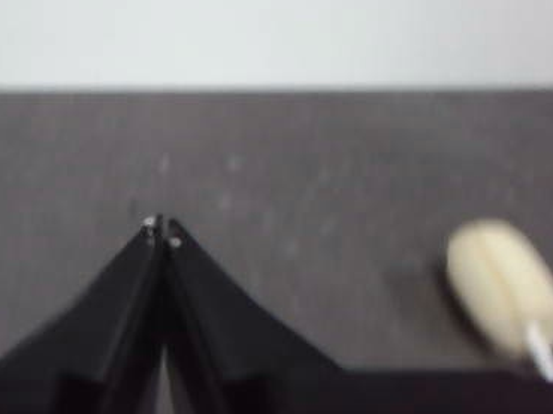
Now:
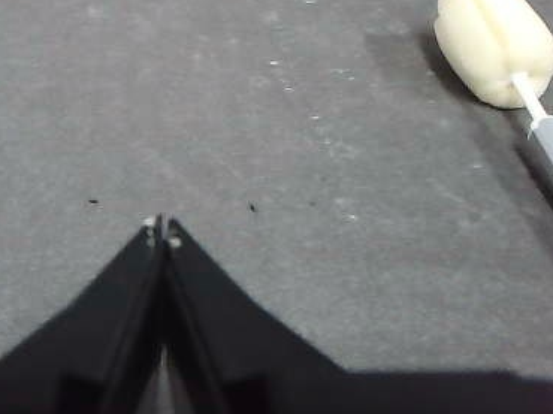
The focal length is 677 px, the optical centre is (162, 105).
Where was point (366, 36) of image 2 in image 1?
[382, 272]
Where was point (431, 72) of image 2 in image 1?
[446, 315]
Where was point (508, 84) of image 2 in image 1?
[521, 342]
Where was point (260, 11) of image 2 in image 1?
[279, 243]
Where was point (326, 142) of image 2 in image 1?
hidden
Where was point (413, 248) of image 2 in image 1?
out of view
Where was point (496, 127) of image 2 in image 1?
hidden
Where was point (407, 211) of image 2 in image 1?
out of view
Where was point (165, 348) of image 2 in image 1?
on the gripper
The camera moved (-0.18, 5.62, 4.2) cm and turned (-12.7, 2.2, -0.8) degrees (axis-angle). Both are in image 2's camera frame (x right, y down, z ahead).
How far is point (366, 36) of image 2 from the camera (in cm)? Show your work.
Match in image 1: (382, 272)
Lens distortion: small
Corrected for the turn = (382, 272) rotated by (12.7, -2.2, 0.8) degrees = (346, 120)
Parallax in y = 120 - 36 = 84 px
Pixels from centre = 120 - 105 = 15 px
Depth = (focal length * move down - pixels from centre * move ahead) / parallax = (677 * 5.62 - 15 * 4.2) / 84 = (3804.74 - 63) / 84 = 3741.74 / 84 = 44.5 cm
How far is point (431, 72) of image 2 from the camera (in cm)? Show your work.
Match in image 1: (446, 315)
Lens distortion: small
Corrected for the turn = (446, 315) rotated by (12.7, -2.2, 0.8) degrees = (403, 160)
Parallax in y = 160 - 72 = 88 px
Pixels from centre = 160 - 105 = 55 px
Depth = (focal length * move down - pixels from centre * move ahead) / parallax = (677 * 5.62 - 55 * 4.2) / 88 = (3804.74 - 231) / 88 = 3573.74 / 88 = 40.6 cm
